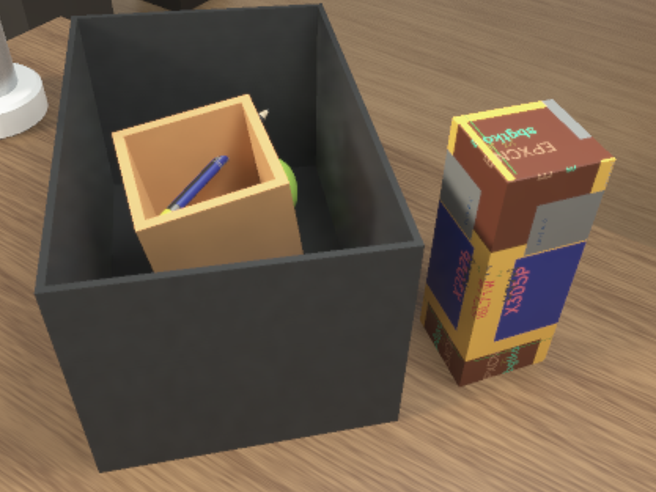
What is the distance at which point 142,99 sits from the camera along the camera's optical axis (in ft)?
2.079

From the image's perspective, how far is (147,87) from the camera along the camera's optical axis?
0.626m

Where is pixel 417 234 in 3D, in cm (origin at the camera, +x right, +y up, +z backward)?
(5.0, 0.6, -40.1)

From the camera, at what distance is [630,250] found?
2.111 feet

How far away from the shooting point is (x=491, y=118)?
44.5 centimetres

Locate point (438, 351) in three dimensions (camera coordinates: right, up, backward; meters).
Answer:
(0.084, -0.080, -0.556)

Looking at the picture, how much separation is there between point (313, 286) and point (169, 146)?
0.166 meters

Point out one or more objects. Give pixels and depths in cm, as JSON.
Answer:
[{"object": "box", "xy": [508, 234], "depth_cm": 43.2}, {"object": "bin", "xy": [216, 220], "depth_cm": 44.1}]

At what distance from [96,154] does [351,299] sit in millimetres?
292

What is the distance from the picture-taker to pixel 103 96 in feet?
2.050

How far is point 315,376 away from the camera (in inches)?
17.99

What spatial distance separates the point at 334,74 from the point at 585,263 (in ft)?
0.902

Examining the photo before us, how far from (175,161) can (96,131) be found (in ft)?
0.462

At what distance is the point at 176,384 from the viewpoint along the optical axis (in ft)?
1.427

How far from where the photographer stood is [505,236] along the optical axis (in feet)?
1.417
